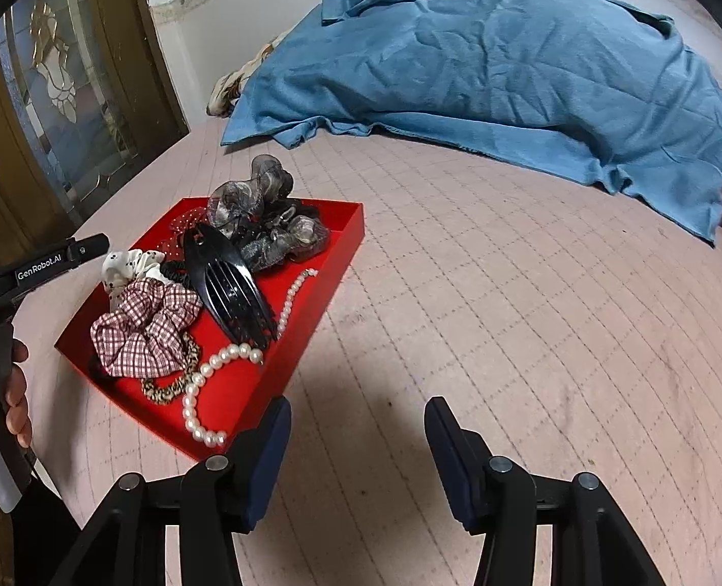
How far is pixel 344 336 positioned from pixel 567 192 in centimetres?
34.6

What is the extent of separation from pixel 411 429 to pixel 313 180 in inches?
12.84

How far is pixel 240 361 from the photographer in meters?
0.20

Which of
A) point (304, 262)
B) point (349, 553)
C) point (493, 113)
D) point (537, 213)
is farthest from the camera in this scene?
point (493, 113)

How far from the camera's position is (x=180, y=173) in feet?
1.64

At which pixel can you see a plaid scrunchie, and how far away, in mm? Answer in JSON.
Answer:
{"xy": [144, 332], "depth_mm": 194}

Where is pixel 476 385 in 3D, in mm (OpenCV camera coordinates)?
(74, 57, 182)

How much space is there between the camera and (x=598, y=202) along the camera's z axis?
1.028 feet

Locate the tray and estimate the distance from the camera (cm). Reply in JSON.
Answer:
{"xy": [332, 275], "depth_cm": 23.4}

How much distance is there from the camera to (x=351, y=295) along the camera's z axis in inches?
9.53

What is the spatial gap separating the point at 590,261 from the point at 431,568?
0.29 metres

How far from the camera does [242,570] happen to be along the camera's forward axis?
11.0 centimetres

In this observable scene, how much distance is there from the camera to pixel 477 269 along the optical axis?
0.25m

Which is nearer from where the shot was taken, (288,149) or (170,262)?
(170,262)

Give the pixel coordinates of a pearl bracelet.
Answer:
[198, 379]

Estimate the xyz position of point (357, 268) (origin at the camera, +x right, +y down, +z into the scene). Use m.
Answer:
(-0.003, -0.021, 0.262)

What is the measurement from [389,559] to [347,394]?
0.341ft

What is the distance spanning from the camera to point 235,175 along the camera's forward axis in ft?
1.42

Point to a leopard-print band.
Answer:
(173, 387)

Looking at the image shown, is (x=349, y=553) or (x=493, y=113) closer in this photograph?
(x=349, y=553)

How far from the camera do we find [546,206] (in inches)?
12.11
